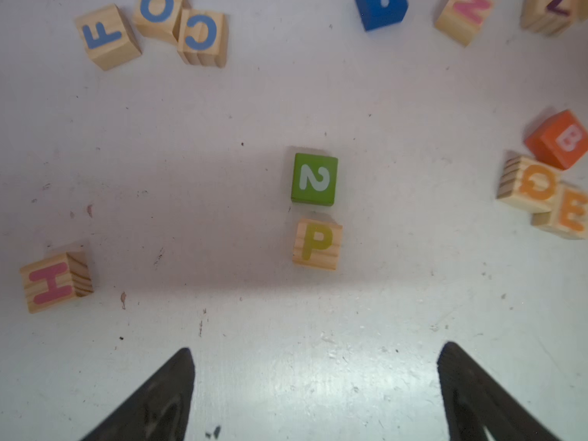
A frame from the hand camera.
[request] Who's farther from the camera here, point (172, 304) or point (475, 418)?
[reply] point (172, 304)
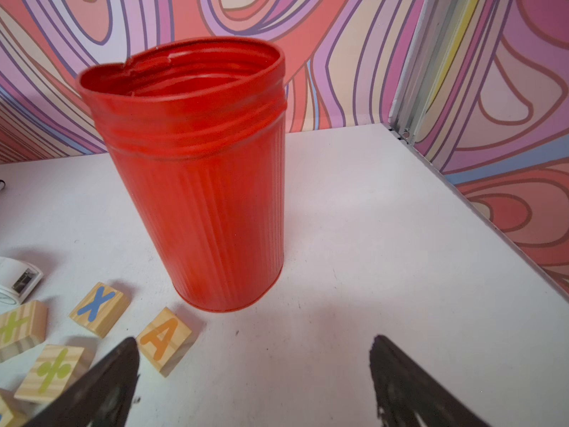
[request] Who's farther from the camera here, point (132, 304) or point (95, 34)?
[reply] point (95, 34)
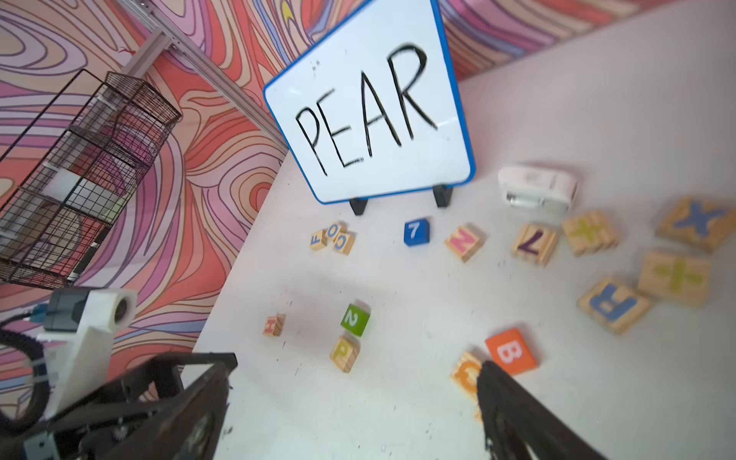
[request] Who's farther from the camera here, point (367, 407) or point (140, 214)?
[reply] point (140, 214)
